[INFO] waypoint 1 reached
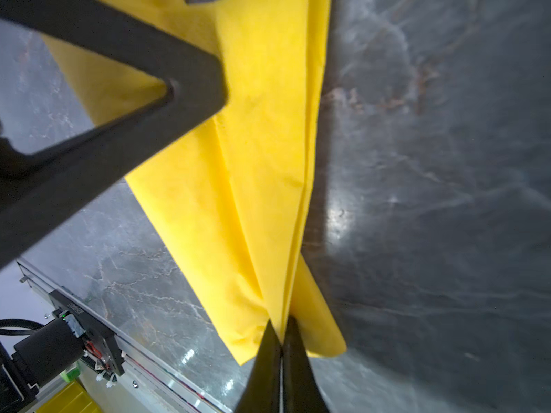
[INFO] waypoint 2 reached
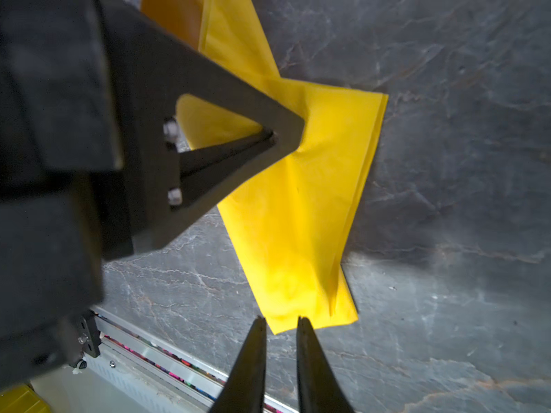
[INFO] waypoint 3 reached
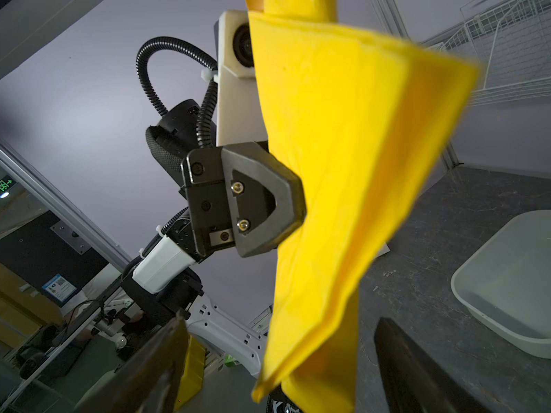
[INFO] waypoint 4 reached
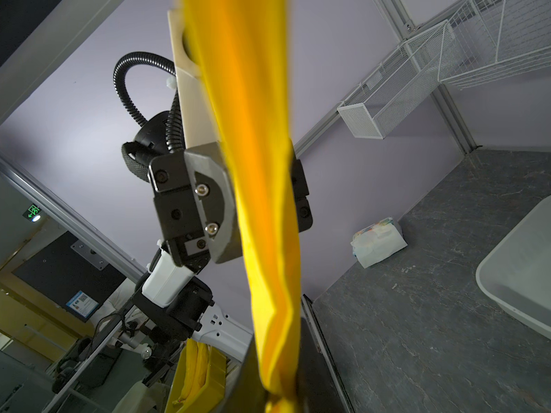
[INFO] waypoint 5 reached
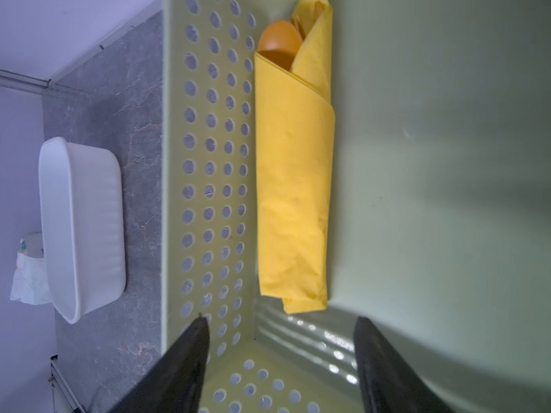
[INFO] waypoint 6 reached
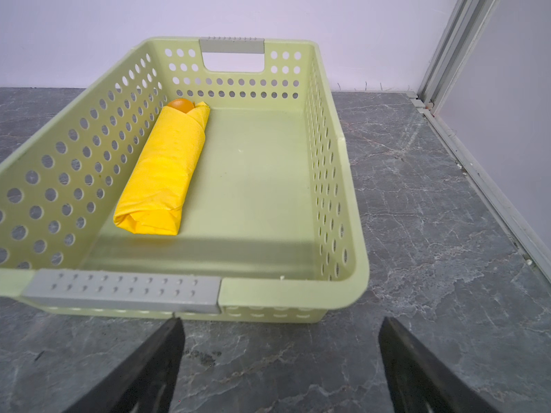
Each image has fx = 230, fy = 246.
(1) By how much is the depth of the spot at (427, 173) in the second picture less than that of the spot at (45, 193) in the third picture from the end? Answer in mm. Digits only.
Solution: 522
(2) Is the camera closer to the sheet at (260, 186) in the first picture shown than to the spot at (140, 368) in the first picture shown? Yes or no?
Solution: Yes
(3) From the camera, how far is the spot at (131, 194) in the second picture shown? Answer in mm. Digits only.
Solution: 65
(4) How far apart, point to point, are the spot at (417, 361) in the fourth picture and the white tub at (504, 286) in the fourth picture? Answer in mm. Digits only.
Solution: 207
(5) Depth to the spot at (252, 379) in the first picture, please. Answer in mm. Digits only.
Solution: 65
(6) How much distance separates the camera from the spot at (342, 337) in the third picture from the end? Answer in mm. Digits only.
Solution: 604
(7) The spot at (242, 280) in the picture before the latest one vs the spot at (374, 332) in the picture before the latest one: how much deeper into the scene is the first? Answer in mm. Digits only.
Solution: 120
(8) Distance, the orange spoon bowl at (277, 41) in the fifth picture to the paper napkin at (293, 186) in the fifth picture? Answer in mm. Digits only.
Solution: 93
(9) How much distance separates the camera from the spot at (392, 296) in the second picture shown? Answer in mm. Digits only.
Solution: 123
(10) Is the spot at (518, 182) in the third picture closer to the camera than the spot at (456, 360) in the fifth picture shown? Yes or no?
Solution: No
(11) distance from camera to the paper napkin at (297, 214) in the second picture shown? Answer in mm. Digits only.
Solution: 128
